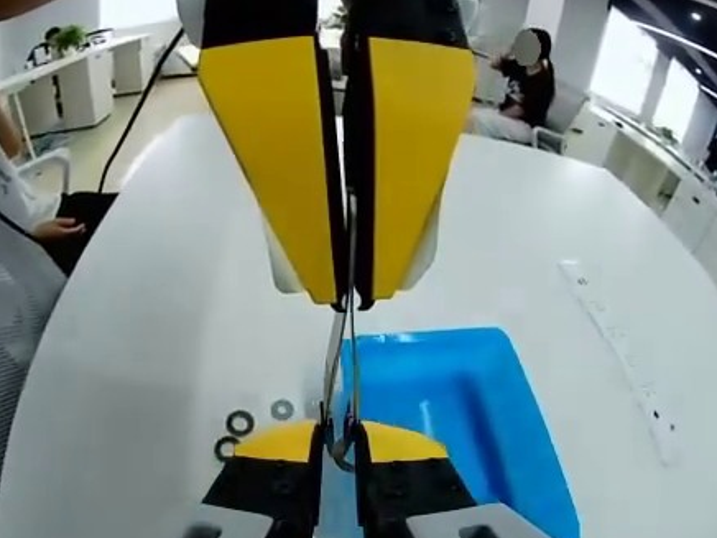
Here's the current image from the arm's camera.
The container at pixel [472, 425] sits 0.228 m from the camera.
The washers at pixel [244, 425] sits 0.207 m from the camera.
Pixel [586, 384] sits 0.271 m from the camera.
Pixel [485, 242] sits 0.412 m from the camera.
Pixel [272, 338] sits 0.264 m from the camera.
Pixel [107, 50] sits 2.164 m from the camera.
